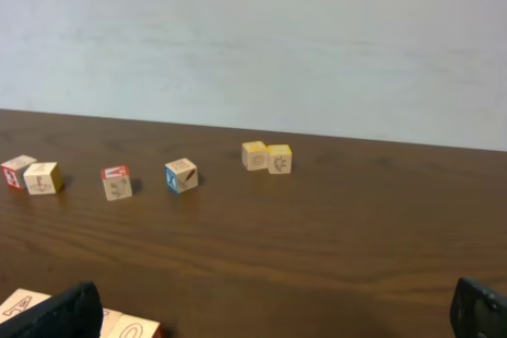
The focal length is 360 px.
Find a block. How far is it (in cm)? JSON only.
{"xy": [15, 165], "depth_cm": 42.8}
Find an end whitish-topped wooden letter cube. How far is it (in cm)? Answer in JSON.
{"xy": [43, 176], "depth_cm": 41.8}
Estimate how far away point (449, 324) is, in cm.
28.6
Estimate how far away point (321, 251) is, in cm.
35.7
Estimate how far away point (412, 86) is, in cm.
52.4
